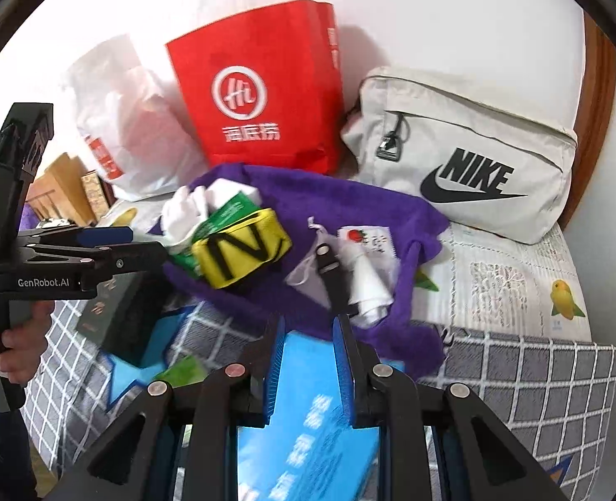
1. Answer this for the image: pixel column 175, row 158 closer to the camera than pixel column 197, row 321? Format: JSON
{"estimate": false}
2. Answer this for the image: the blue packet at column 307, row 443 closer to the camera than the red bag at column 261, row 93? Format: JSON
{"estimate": true}
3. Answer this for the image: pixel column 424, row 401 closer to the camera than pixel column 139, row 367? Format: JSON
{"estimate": true}
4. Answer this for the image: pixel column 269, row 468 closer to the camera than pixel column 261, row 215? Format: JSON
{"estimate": true}
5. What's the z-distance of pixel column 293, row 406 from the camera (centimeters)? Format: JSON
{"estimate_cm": 14.2}
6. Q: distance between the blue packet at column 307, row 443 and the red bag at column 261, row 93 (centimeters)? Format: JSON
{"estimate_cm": 37.1}
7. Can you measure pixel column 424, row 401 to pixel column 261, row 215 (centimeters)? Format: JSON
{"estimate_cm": 27.1}
